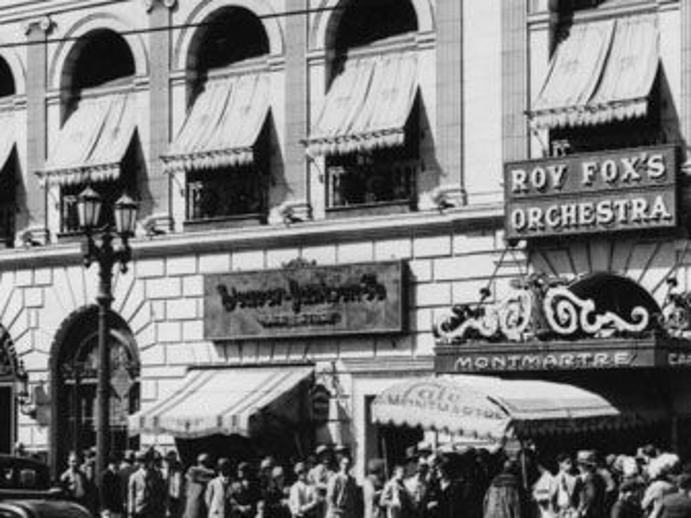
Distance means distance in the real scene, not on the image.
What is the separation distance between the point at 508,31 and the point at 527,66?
27.5 inches

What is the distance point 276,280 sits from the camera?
3413 centimetres

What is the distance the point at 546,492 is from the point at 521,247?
6546mm

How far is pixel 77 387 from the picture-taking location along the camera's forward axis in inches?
1480

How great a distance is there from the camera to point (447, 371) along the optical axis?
3036 centimetres

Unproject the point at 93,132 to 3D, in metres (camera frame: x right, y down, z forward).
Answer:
(-4.87, -2.45, 37.16)

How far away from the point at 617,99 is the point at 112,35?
12.2 meters

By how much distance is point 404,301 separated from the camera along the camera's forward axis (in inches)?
1269

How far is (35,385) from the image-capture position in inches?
1487

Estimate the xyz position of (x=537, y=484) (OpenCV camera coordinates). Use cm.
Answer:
(255, 298, 2560)

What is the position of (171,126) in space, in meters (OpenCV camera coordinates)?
(-3.26, -2.49, 36.10)

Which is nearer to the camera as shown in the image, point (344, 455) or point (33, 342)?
point (344, 455)

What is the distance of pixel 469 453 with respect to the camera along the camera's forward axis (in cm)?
2756

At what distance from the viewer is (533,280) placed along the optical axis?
29.9 meters

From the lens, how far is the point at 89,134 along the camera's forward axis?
122ft

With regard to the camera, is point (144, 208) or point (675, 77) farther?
point (144, 208)

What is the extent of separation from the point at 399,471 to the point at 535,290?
13.3 feet

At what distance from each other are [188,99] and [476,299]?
7.80 metres

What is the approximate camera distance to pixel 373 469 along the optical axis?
28340 mm

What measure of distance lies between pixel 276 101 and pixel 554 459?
29.4 feet
